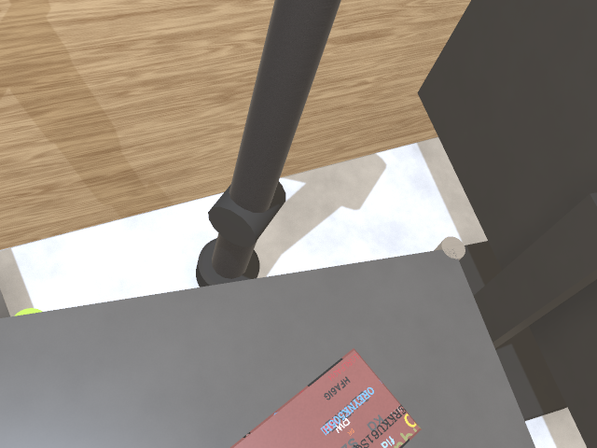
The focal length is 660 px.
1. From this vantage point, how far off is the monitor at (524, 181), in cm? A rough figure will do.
67
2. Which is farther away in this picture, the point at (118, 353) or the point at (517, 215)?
point at (517, 215)
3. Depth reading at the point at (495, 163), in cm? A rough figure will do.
71
